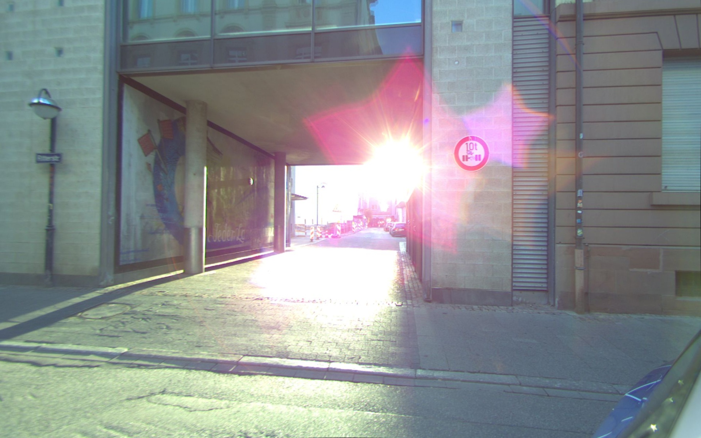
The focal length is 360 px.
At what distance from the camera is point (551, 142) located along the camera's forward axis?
6117mm

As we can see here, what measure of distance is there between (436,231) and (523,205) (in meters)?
1.54

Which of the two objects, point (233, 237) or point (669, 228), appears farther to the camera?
point (233, 237)

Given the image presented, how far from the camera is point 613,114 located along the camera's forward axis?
5776 mm

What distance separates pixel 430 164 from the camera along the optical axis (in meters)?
6.26

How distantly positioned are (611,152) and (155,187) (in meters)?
9.14

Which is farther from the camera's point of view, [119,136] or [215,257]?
[215,257]

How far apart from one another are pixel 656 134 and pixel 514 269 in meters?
2.95

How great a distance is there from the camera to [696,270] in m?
5.67

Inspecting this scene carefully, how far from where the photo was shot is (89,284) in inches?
281

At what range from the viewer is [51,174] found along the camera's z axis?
284 inches

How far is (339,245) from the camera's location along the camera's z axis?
20876 mm

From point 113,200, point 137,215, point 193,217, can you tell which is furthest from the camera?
point 193,217

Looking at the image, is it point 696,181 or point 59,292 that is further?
point 59,292

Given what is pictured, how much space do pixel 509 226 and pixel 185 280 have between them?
6586 mm

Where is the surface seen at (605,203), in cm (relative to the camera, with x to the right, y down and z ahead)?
(414, -18, 577)

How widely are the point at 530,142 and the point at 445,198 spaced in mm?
1731

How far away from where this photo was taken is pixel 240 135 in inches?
514

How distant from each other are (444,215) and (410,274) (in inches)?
146

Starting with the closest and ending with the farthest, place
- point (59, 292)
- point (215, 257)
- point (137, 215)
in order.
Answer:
point (59, 292) < point (137, 215) < point (215, 257)

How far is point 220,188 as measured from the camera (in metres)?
11.7

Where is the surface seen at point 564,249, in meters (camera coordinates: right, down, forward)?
(3.50, 0.53, 5.78)

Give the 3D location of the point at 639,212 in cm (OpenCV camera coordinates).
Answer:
(461, -4, 569)
